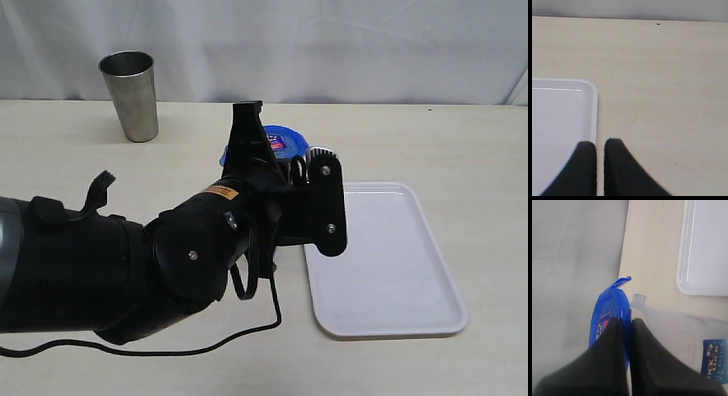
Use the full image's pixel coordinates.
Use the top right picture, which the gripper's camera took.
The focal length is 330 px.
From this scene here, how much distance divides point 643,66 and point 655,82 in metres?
0.044

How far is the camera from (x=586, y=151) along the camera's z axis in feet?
0.343

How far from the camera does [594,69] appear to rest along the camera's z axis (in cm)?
51.0

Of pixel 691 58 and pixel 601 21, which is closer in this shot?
pixel 691 58

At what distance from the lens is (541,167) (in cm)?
35.3

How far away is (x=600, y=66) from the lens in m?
0.517

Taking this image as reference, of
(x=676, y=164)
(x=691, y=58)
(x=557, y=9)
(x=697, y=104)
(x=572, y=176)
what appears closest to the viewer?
(x=572, y=176)

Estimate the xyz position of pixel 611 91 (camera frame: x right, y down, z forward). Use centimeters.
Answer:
(-2.6, -0.9, 46.7)

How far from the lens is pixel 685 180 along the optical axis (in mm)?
357

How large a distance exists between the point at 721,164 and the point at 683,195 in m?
0.064

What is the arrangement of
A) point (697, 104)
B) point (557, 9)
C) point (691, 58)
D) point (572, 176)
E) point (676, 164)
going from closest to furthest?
point (572, 176)
point (676, 164)
point (697, 104)
point (691, 58)
point (557, 9)

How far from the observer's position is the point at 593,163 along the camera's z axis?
0.321 feet

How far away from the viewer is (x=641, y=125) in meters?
0.417

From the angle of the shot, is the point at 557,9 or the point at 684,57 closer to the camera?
the point at 684,57

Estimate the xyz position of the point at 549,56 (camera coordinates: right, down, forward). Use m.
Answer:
(-0.133, -0.070, 0.531)

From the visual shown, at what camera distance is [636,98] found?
459mm

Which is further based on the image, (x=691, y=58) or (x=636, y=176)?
(x=691, y=58)

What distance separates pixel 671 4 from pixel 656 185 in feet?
1.991

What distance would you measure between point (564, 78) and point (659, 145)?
18.2 centimetres

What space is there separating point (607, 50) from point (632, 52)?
1.70 inches

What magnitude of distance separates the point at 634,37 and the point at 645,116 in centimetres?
22.3

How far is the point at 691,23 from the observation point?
673 mm

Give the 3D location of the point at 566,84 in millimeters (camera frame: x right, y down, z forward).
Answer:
(-91, -19, 463)
